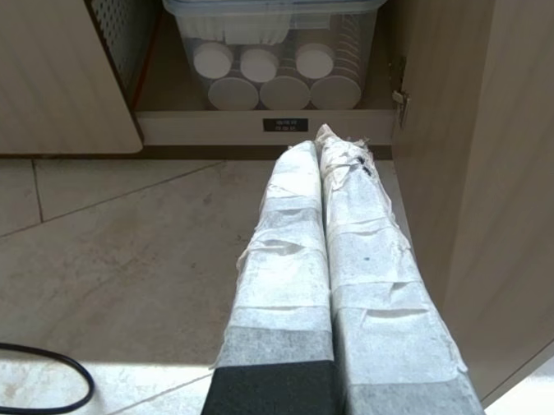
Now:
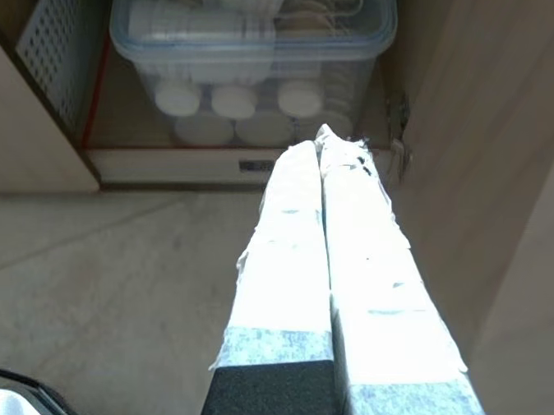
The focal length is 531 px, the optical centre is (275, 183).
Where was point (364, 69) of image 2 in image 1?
[367, 25]
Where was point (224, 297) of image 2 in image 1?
[248, 243]
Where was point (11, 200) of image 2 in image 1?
[64, 167]
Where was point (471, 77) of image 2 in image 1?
out of view
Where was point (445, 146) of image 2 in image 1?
[430, 64]
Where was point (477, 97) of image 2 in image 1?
[447, 5]
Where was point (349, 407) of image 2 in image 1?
on the gripper
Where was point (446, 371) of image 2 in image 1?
on the gripper
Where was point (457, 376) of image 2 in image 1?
on the gripper
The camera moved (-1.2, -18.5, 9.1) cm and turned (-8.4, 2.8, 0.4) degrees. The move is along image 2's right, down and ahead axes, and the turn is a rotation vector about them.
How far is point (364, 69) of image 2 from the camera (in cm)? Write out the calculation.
Match in image 1: (367, 25)
Lens distortion: small
Corrected for the turn = (367, 25) rotated by (8.4, -2.8, -0.4) degrees = (343, -63)
Parallax in y = -63 − 69 = -132 px
Pixels from centre = -63 − 183 = -246 px
Depth = (focal length × move down − pixels from centre × move ahead) ÷ parallax = (531 × (-18.5) − (-246) × 9.1) ÷ (-132) = (-9823.5 − (-2238.6)) ÷ (-132) = -7584.9 ÷ (-132) = 57.5 cm
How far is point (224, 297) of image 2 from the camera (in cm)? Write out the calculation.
Match in image 1: (248, 243)
Lens distortion: small
Corrected for the turn = (248, 243) rotated by (8.4, -2.8, -0.4) degrees = (222, 165)
Parallax in y = 165 − 297 = -132 px
Pixels from centre = 165 − 183 = -18 px
Depth = (focal length × move down − pixels from centre × move ahead) ÷ parallax = (531 × (-18.5) − (-18) × 9.1) ÷ (-132) = (-9823.5 − (-163.8)) ÷ (-132) = -9659.7 ÷ (-132) = 73.2 cm
